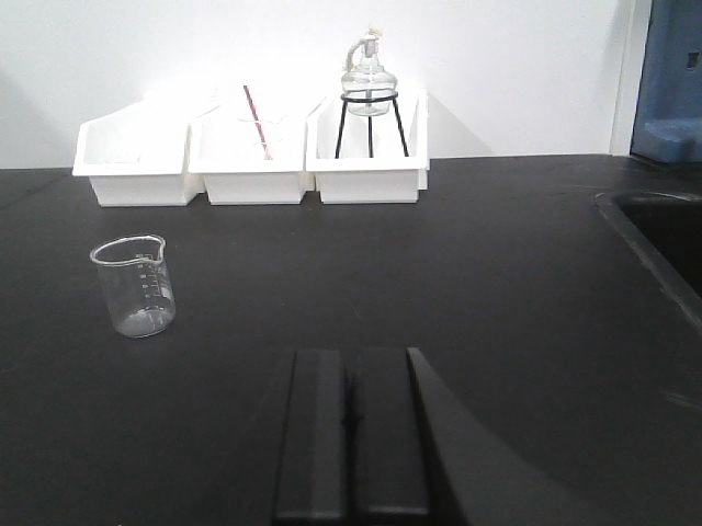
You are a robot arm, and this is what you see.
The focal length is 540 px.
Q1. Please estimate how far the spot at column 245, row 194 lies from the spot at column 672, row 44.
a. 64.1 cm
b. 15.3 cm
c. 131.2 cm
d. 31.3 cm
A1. a.

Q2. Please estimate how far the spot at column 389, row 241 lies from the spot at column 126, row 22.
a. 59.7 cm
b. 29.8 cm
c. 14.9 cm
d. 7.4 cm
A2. a.

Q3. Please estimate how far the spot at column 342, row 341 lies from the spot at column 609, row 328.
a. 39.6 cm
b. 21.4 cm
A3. b.

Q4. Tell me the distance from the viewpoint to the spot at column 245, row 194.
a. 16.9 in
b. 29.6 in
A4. b.

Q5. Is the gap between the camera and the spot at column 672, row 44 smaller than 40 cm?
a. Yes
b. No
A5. b.

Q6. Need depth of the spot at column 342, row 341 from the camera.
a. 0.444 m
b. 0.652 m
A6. a.

